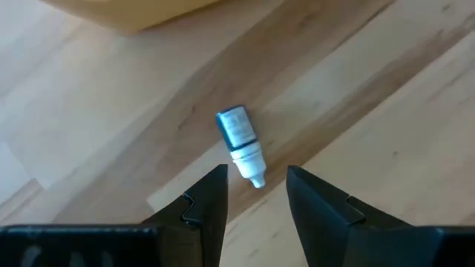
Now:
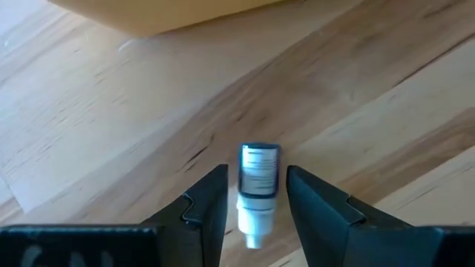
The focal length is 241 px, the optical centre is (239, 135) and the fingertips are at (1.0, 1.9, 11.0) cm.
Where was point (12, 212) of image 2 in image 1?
[33, 191]
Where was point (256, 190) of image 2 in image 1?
[241, 140]
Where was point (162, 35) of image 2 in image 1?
[145, 31]
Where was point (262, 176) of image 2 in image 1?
[241, 129]
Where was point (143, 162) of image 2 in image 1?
[140, 135]
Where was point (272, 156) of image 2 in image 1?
[243, 112]
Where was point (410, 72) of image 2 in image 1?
[342, 39]
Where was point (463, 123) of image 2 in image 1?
[386, 74]
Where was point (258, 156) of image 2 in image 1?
[233, 116]
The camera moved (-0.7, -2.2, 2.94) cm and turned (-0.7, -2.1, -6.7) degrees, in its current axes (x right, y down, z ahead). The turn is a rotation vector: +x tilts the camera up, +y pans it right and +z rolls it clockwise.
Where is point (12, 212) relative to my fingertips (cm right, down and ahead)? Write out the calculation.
Match in image 1: (33, 191)
Lens distortion: small
With the camera's turn undone = (33, 191) rotated by (0.7, 2.1, 6.7) degrees = (44, 163)
Parallax in y = 163 - 212 = -49 px
Pixels from centre = 163 - 135 = 28 px
Depth = (focal length · move down - pixels from centre · move ahead) / parallax = (241 · (-2.2) - 28 · 2.94) / (-49) = (-530.2 - 82.32) / (-49) = -612.52 / (-49) = 12.5 cm
Right of the camera = (x - centre x) · depth / focal length = (12 - 239) · 12.5 / 241 = -11.8 cm
Down from the camera = (y - centre y) · depth / focal length = (212 - 135) · 12.5 / 241 = 4.0 cm
Offset = (right, down, depth) - fingertips = (-11.8, 4.0, 12.5) - (1.0, 1.9, 11.0) = (-12.8, 2.1, 1.5) cm
Would closing now pinch that exact spot? no
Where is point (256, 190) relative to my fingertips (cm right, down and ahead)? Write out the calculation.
Match in image 1: (241, 140)
Lens distortion: small
With the camera's turn undone = (241, 140) rotated by (0.7, 2.1, 6.7) degrees = (249, 138)
Parallax in y = 138 - 190 = -52 px
Pixels from centre = 138 - 135 = 3 px
Depth = (focal length · move down - pixels from centre · move ahead) / parallax = (241 · (-2.2) - 3 · 2.94) / (-52) = (-530.2 - 8.82) / (-52) = -539.02 / (-52) = 10.4 cm
Right of the camera = (x - centre x) · depth / focal length = (256 - 239) · 10.4 / 241 = 0.7 cm
Down from the camera = (y - centre y) · depth / focal length = (190 - 135) · 10.4 / 241 = 2.4 cm
Offset = (right, down, depth) - fingertips = (0.7, 2.4, 10.4) - (1.0, 1.9, 11.0) = (-0.3, 0.5, -0.6) cm
Would closing now pinch that exact spot? yes
